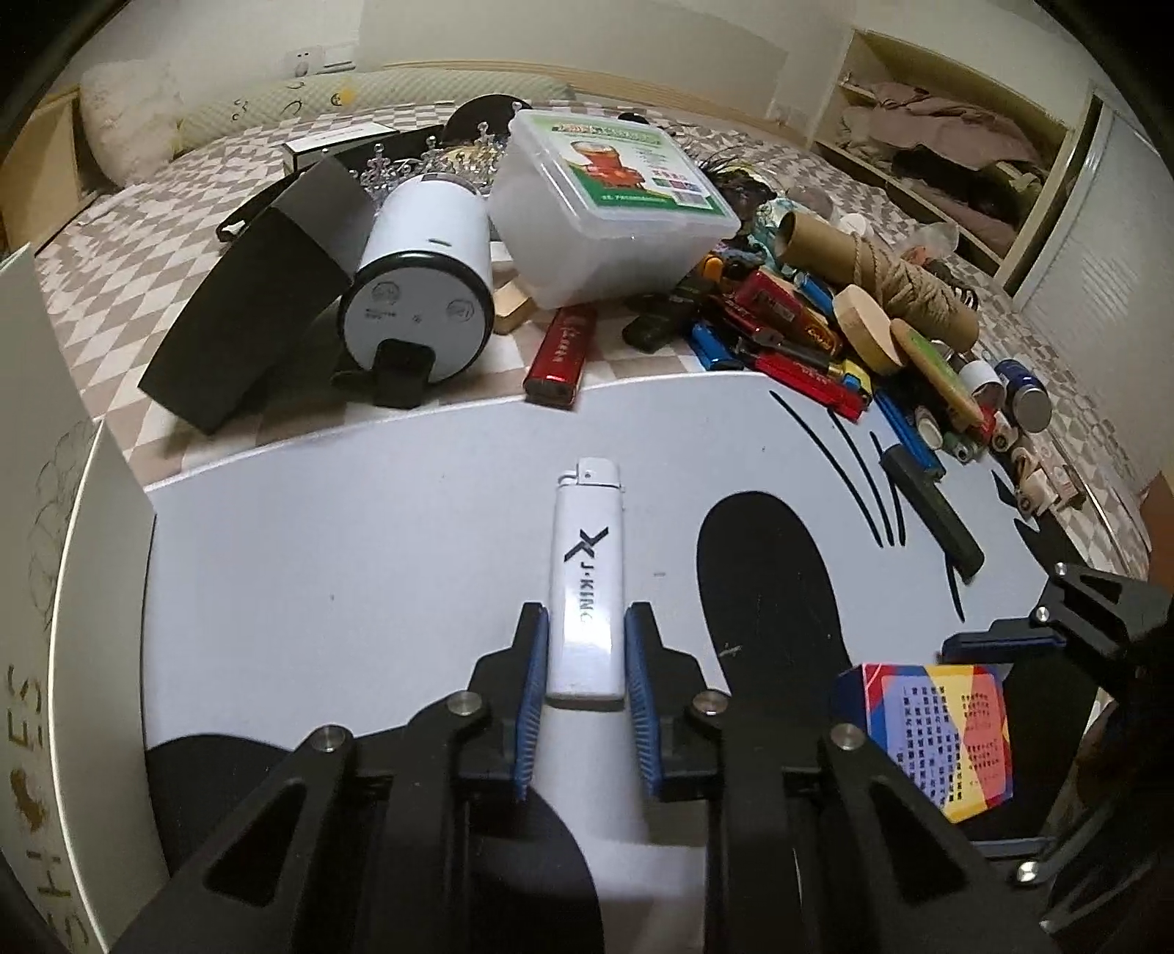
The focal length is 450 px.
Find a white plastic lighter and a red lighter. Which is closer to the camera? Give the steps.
White plastic lighter: pixel (585, 671), depth ≈ 11.4 cm
Red lighter: pixel (552, 379), depth ≈ 17.0 cm
Depths: 11.4 < 17.0
Closer: white plastic lighter
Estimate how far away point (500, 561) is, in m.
0.14
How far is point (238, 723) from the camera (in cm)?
8.9
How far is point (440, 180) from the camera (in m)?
0.18
